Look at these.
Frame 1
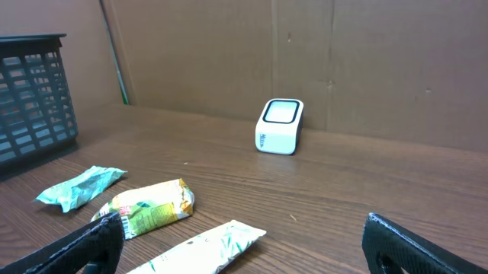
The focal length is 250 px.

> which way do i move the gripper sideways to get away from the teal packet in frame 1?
right
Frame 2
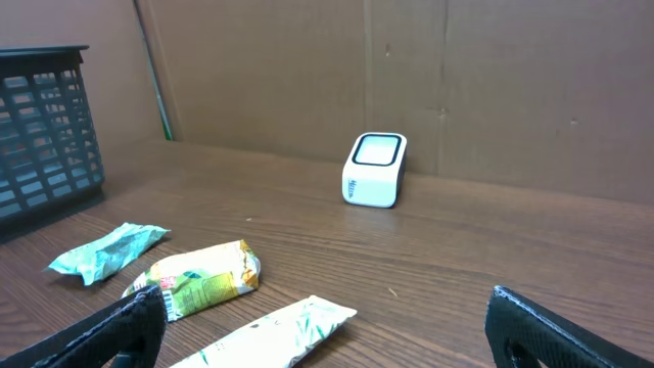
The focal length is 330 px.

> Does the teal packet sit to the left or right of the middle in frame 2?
left
